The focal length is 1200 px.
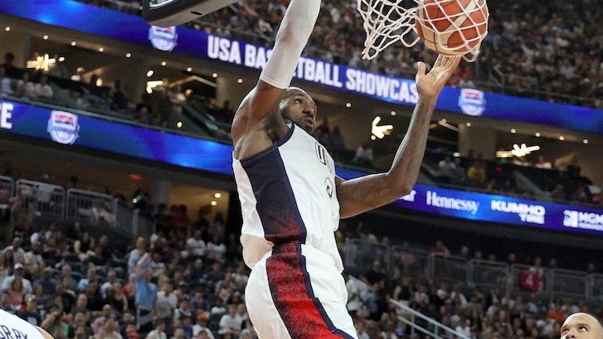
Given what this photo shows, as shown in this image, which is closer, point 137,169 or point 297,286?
point 297,286

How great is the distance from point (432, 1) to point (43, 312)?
1192 cm

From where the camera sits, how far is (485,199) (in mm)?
30722

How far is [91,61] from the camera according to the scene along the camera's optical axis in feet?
105

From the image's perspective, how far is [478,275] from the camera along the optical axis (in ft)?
95.3

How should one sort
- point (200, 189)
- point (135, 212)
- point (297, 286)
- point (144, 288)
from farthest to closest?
point (200, 189) → point (135, 212) → point (144, 288) → point (297, 286)

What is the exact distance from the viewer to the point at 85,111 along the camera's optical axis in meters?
27.0

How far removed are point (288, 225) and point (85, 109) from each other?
22.1 meters

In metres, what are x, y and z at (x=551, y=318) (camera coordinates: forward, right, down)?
(26.75, 5.63, 3.35)

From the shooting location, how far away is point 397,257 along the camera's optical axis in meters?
27.8

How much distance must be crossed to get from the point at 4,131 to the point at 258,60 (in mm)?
6262

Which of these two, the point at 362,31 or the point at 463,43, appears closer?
the point at 463,43

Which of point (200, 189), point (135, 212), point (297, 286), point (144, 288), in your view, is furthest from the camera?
point (200, 189)

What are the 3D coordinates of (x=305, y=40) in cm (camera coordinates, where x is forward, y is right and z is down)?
(568, 2, -61)

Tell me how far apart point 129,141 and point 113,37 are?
2677 mm

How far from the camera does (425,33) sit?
21.3 feet

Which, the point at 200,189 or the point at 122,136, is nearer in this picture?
the point at 122,136

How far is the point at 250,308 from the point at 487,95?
26.7 meters

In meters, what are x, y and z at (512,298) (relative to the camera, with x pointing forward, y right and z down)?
(27.79, 4.91, 3.02)

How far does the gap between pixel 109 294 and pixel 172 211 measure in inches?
344

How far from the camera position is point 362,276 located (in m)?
25.8

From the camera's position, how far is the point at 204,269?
23.7m

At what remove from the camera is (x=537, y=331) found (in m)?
25.2
